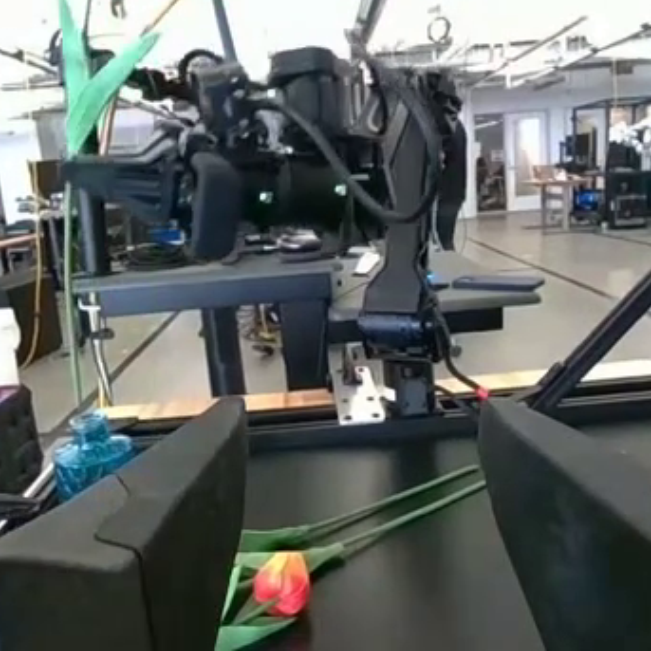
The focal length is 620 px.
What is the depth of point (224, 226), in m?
0.378
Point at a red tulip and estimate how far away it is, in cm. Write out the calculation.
Location: (281, 577)
Edge pixels: (253, 583), (310, 583)
Apparent size = 310 - 253 = 57 px
True size ~ 3.7 cm
Distance from the camera = focal length * true size / apparent size = 620 * 3.7 / 57 = 40.2 cm
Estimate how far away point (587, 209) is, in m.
4.862
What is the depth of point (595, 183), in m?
4.793
